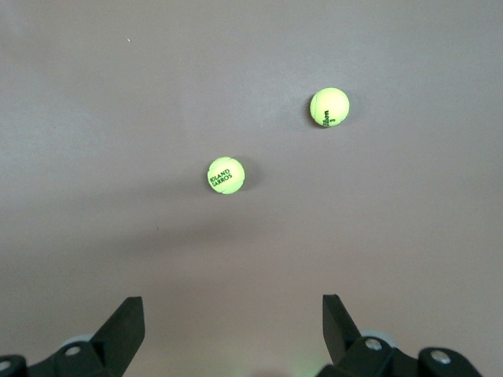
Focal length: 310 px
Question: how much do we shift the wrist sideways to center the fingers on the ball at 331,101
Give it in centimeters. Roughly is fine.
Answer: 15 right

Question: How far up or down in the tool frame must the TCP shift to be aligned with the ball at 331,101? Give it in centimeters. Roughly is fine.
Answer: 17 up

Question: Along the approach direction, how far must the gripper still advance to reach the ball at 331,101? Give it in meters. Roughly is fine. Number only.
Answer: 0.38

